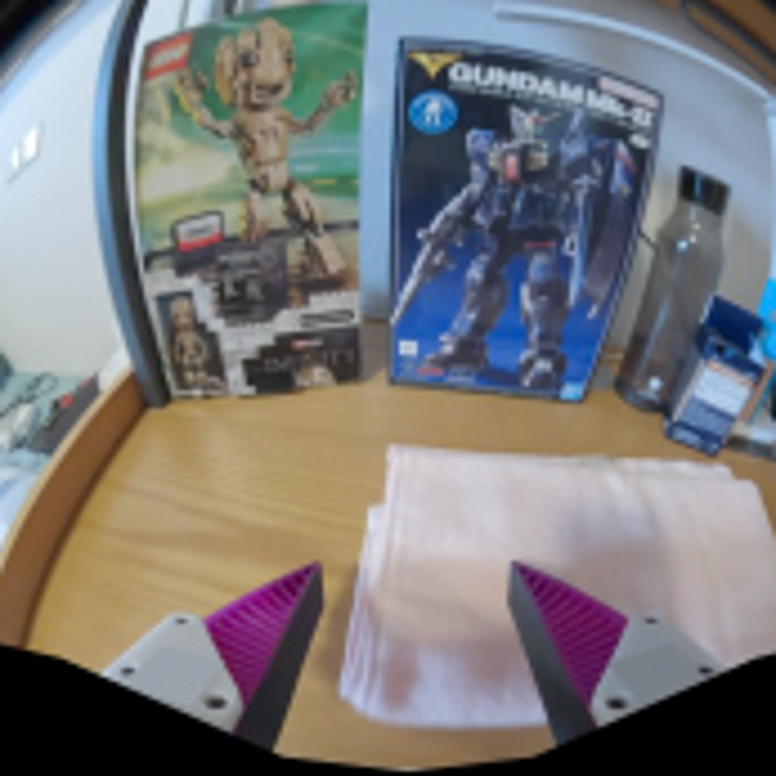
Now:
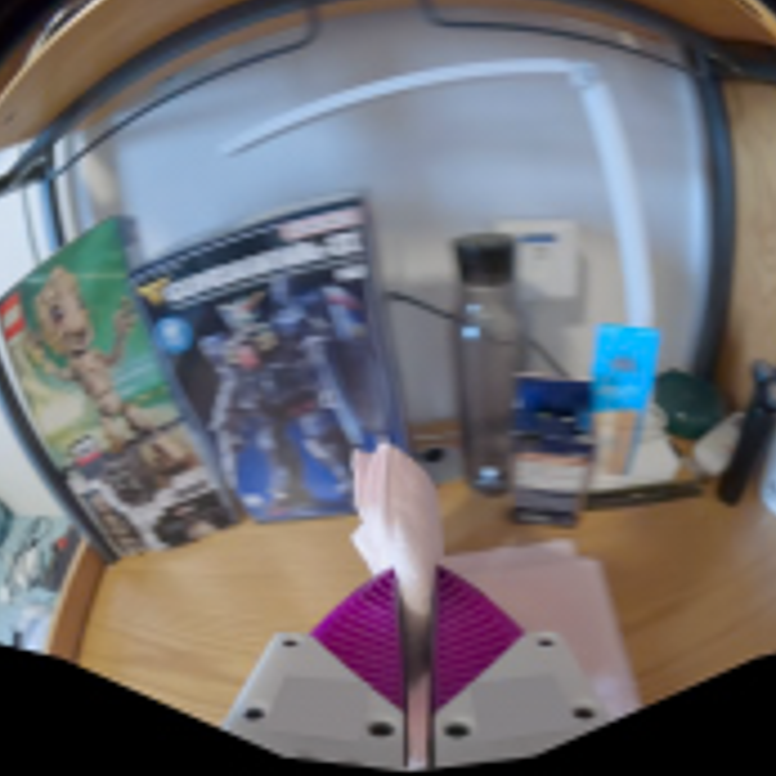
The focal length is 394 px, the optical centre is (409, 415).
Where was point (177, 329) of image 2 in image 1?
[440, 109]
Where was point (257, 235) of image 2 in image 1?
[574, 70]
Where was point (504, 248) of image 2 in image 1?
[722, 186]
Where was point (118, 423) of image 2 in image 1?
[271, 204]
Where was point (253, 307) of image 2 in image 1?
[540, 123]
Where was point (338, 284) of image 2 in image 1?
[627, 145]
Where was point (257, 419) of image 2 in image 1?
[482, 240]
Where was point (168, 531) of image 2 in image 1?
[266, 370]
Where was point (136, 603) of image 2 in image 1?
[193, 457]
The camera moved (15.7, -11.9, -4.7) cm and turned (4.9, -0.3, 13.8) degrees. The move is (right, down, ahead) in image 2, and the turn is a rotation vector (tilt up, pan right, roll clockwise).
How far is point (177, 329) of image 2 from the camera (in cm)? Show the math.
Same point in image 1: (440, 109)
Lens distortion: too large to triangulate
Depth ≈ 26.4 cm
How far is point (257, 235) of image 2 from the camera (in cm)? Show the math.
Same point in image 1: (574, 70)
Lens distortion: too large to triangulate
Depth ≈ 22.9 cm
